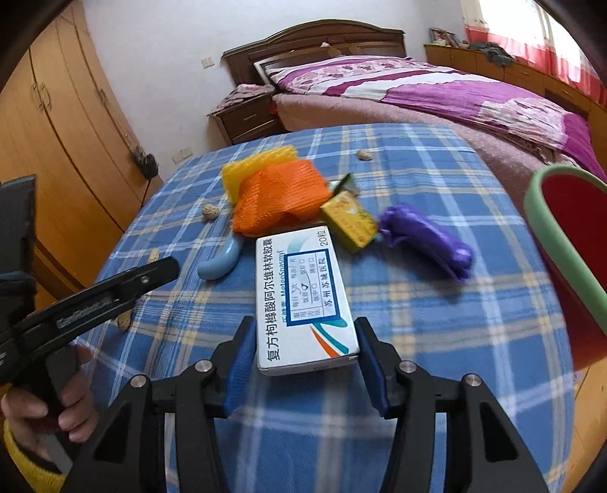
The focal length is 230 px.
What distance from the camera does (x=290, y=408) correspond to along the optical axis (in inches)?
4.51

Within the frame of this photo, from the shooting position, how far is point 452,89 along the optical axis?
62.2 centimetres

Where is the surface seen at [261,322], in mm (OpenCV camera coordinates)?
(-22, 30, 117)

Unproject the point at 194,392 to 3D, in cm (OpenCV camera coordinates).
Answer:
(-3.5, 4.1, 6.0)

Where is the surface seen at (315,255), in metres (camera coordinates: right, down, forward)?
(0.006, -0.005, 0.139)

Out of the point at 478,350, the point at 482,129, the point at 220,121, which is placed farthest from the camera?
the point at 220,121

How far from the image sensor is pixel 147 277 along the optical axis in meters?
0.131

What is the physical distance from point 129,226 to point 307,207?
358 mm

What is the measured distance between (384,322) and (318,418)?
7.0 cm

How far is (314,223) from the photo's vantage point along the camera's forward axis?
0.189m

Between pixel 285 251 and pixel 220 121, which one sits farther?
pixel 220 121

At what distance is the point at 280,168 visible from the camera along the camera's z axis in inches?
7.60

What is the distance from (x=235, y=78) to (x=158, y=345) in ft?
6.725

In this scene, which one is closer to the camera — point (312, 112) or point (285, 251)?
point (285, 251)

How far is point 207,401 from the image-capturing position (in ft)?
0.205

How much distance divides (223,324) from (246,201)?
10.6cm

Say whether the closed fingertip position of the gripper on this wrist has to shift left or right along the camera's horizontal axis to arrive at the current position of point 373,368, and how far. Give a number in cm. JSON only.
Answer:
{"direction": "right", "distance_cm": 2.5}

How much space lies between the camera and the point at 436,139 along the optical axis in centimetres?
26.8

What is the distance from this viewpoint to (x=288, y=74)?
1.330m

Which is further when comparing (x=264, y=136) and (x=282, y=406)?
(x=264, y=136)

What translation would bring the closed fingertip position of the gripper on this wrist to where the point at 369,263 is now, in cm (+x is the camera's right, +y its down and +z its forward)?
(4.6, -3.6, 3.5)

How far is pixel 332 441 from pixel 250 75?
7.057 feet

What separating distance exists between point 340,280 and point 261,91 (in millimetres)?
1783

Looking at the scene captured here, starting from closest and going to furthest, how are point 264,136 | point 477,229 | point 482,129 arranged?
1. point 477,229
2. point 482,129
3. point 264,136

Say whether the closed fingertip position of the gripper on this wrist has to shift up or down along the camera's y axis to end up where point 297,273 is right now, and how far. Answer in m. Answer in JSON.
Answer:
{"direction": "up", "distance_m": 0.031}

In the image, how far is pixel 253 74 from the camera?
4.628 feet

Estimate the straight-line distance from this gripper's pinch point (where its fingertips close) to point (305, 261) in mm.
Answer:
39
